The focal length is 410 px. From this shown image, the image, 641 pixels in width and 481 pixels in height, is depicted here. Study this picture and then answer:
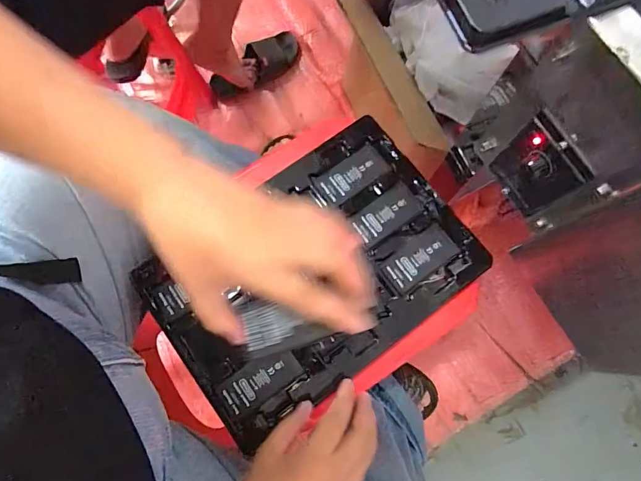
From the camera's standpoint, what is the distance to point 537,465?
0.891 m

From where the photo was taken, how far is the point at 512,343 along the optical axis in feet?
3.031

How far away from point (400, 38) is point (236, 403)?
2.233ft

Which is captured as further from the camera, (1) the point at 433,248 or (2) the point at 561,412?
(2) the point at 561,412

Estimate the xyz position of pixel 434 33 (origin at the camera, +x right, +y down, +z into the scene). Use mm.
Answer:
(202, -367, 724)

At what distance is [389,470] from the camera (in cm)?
48.6

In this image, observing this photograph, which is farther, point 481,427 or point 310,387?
point 481,427

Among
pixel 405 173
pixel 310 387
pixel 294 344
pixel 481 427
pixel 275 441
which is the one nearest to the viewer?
pixel 294 344

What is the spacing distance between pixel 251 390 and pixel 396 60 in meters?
0.696

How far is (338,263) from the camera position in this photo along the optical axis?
25.2 cm

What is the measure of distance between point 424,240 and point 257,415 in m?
0.259

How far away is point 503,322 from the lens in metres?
0.929

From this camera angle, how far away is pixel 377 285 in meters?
0.452

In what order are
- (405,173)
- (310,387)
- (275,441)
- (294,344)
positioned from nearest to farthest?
(294,344) → (275,441) → (310,387) → (405,173)

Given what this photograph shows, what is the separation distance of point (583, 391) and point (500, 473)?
10.34 inches

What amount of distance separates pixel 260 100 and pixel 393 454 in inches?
35.49

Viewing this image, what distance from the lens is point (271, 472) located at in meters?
0.325

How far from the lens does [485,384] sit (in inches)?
35.70

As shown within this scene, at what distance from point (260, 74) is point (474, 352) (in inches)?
33.69

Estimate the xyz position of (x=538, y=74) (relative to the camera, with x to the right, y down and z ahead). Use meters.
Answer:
(0.148, -0.113, 0.280)

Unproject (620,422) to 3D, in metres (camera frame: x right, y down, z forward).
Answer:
(0.657, 0.399, 0.909)

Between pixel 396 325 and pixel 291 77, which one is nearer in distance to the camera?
pixel 396 325

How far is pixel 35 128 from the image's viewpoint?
22.7cm
